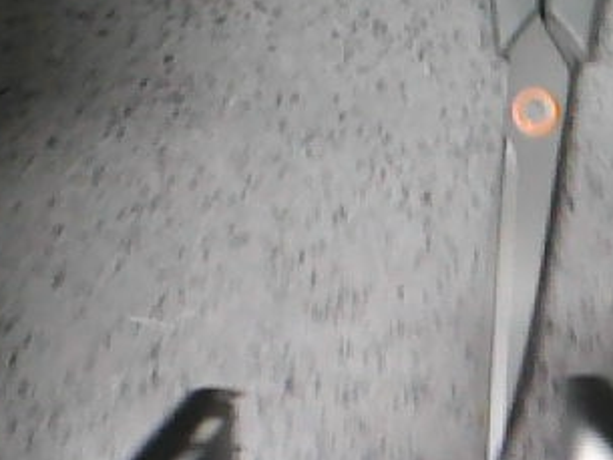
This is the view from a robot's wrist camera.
Estimate the distance that separates the point at x=260, y=394 and the point at x=75, y=232.
[A] 64 millimetres
[B] 36 millimetres
[C] 20 millimetres
[A] 64 millimetres
What is the depth value of the point at x=348, y=446?
[A] 236 millimetres
[B] 120 millimetres
[C] 465 millimetres
[A] 236 millimetres
What distance separates the point at x=137, y=29 from the point at x=47, y=292?
[A] 124 millimetres
[B] 73 millimetres
[C] 42 millimetres
[D] 25 millimetres
[B] 73 millimetres
I want to know how far the point at x=75, y=232 is from the camera.
[A] 258 millimetres
[B] 454 millimetres
[A] 258 millimetres
Give me the depth of the point at x=404, y=155.
[A] 492 millimetres
[B] 247 millimetres
[B] 247 millimetres
I want to know how far the point at x=380, y=388 is from the camera.
[A] 431 millimetres
[B] 237 millimetres
[C] 782 millimetres
[B] 237 millimetres
What's the camera depth reading for the point at x=137, y=29?
[A] 266 millimetres
[B] 146 millimetres
[A] 266 millimetres
